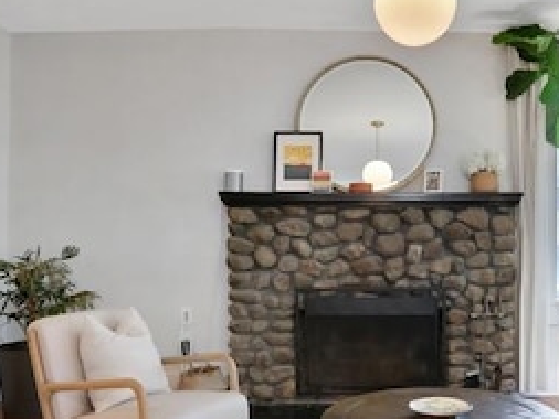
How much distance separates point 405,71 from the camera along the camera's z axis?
4.68 meters

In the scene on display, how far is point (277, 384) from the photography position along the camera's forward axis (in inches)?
176

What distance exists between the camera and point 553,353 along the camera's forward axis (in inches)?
177

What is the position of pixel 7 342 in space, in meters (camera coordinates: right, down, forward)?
(-1.85, 0.95, 4.83)

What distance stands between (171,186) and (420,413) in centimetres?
301

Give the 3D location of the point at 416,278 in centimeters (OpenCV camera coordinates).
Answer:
(96, 49, 440)

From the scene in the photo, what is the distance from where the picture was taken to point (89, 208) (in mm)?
5038

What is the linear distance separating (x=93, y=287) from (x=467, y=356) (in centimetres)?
274

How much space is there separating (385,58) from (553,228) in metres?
1.74

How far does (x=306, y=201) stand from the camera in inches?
177

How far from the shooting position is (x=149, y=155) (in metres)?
4.97

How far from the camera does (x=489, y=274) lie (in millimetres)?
4342

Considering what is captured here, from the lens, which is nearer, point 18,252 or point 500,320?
point 500,320

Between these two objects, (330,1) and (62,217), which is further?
(62,217)

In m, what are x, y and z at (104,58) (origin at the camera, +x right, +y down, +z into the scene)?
(-1.23, -1.08, 5.07)

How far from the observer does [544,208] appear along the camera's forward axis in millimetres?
4515

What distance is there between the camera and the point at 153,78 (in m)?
5.01

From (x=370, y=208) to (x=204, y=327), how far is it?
1489 mm

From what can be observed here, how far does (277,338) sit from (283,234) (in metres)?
0.72

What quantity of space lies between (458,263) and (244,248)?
1.49m
